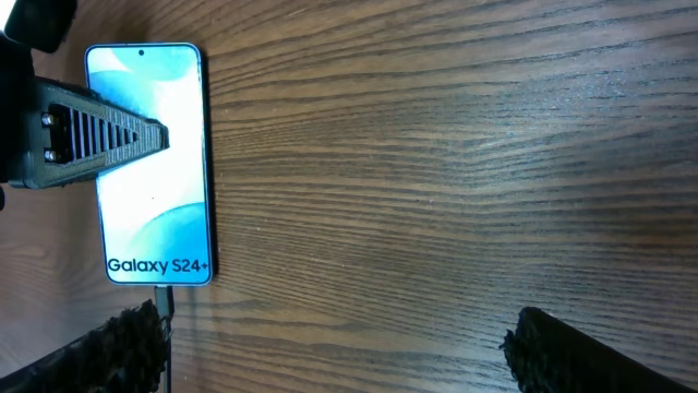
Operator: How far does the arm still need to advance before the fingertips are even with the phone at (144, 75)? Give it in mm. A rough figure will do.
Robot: 165 millimeters
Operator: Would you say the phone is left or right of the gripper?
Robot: left
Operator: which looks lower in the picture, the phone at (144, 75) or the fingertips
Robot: the fingertips
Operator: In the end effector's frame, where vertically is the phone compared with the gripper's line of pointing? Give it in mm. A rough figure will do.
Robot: 47 millimeters up
